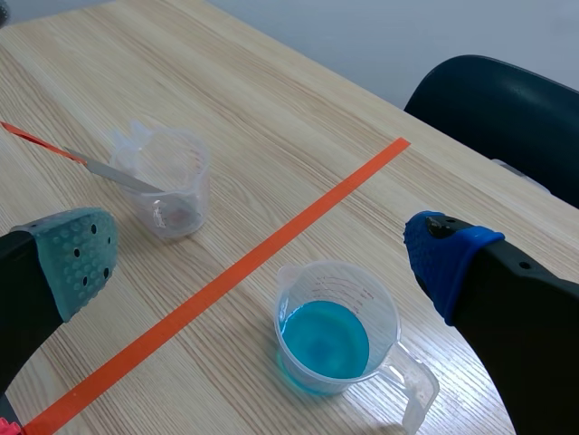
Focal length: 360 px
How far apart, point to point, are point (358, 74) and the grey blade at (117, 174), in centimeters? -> ~89.4 cm
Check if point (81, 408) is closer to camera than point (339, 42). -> Yes
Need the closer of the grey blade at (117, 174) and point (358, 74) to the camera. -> The grey blade at (117, 174)
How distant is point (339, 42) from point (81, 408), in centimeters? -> ~97.5 cm
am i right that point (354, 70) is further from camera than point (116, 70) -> Yes
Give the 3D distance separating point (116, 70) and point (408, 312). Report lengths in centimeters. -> ~57.5 cm
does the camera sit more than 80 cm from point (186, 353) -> No
